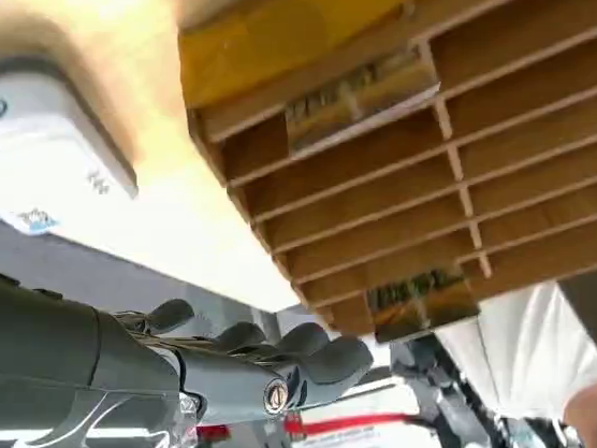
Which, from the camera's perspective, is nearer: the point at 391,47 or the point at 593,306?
the point at 391,47

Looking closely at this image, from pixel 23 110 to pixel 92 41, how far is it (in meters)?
0.048

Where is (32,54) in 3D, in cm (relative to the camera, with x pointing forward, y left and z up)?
(21.5, 13.2, 8.5)

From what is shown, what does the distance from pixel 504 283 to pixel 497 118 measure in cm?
10.9

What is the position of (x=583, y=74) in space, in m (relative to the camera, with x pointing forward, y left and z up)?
(0.209, -0.120, 0.064)

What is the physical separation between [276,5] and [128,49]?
80 millimetres

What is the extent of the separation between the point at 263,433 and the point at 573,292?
1263 mm

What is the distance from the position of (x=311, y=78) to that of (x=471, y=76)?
6.5cm

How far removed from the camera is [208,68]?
0.701 feet

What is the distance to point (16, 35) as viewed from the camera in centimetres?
20.5

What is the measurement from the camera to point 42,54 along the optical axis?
21.7 centimetres

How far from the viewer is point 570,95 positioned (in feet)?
0.681

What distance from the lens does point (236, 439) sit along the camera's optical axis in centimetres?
138.8

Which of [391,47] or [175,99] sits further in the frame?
[175,99]

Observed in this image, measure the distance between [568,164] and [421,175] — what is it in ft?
0.233

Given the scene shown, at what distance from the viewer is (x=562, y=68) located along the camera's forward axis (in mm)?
213

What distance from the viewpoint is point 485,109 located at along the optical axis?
21.7cm

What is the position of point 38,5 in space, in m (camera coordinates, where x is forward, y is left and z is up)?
(0.196, 0.118, 0.099)

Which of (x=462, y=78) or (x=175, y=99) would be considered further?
(x=175, y=99)

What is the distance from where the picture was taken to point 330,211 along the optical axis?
249mm

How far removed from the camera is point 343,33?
195 millimetres
